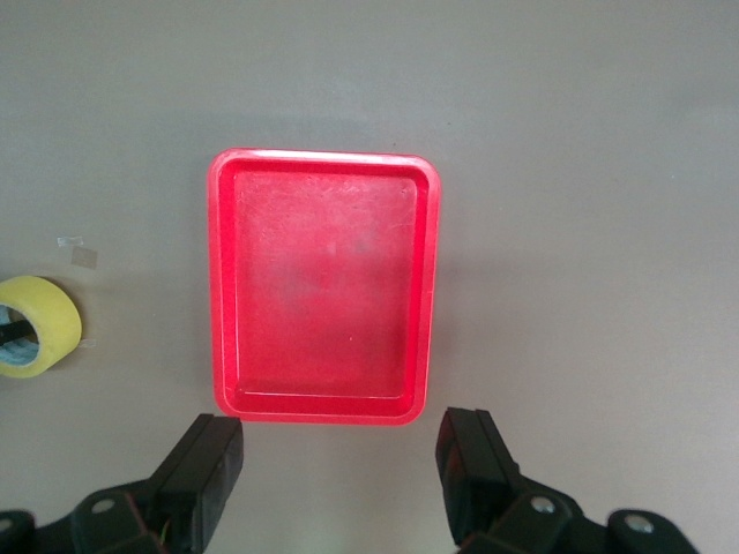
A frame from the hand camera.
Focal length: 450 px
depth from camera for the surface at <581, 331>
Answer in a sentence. It's 57.5 cm away.
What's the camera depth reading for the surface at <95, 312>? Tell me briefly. Close to 56.4 cm.
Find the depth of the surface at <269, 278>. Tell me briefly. Looks like 55.4 cm.
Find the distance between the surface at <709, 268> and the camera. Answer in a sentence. It's roughly 56.0 cm from the lens.
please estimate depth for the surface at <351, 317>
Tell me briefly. 56.5 cm or so.
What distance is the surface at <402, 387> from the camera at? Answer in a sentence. The surface at <402, 387> sits about 58.4 cm away.
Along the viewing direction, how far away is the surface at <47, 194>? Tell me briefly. Maybe 53.3 cm.
